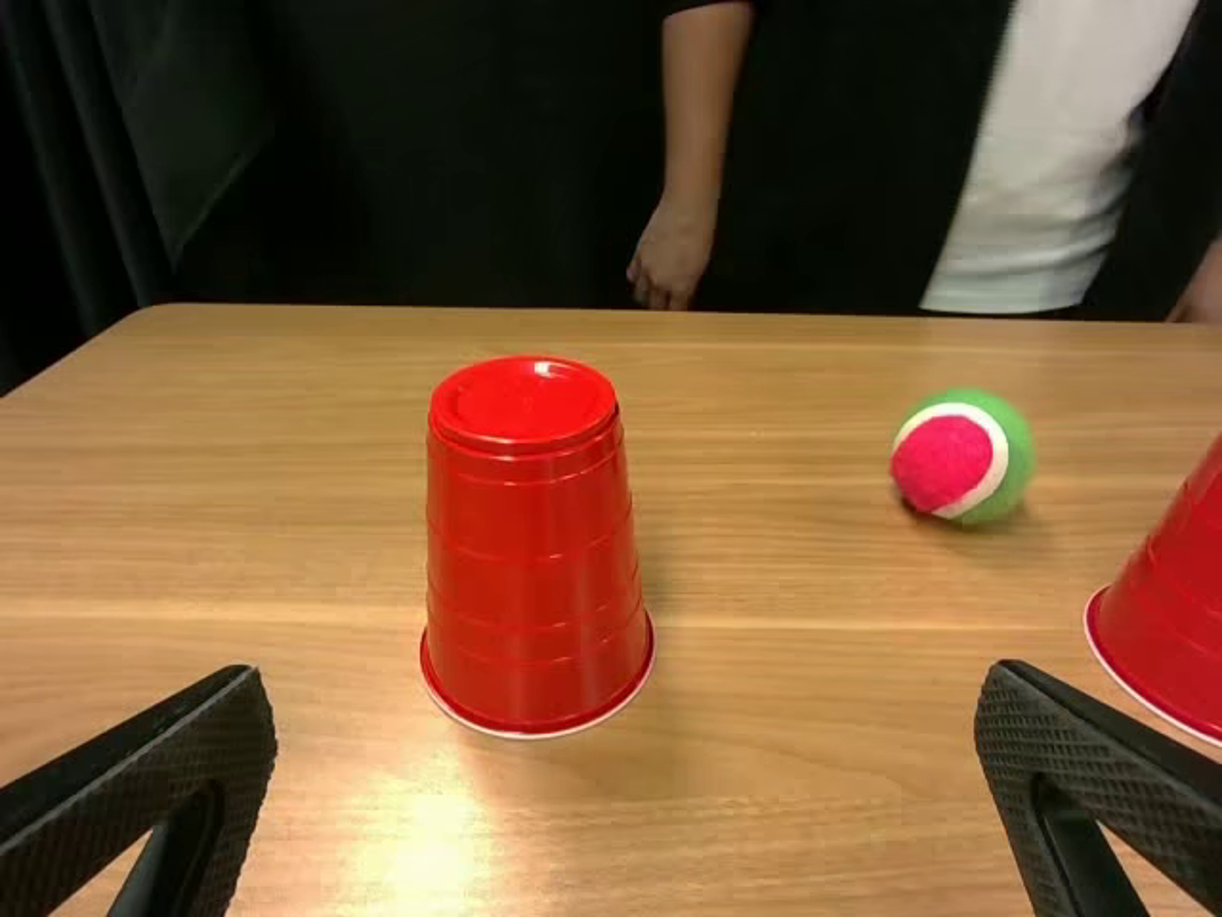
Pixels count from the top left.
Tell me the width of the ball at <965, 449> in the real world. A rough figure will do. Reply in plain English.
Answer: From the image, the width of the ball at <965, 449> is estimated at 6 cm.
Figure out the length of the red cup at <537, 644>. A rough figure will do. Reply in plain English.
Answer: The longest side of the red cup at <537, 644> is approximately 14 cm.
distance the ball at <965, 449> and the red cup at <537, 644>
A rough figure will do. Reply in plain English.
Answer: The distance separating the ball at <965, 449> and the red cup at <537, 644> is roughly 22 cm.
Jaw opening for the red cup at <537, 644>? A rough figure will do. Reply in plain English.
Answer: The red cup at <537, 644> has a width of 7 cm.
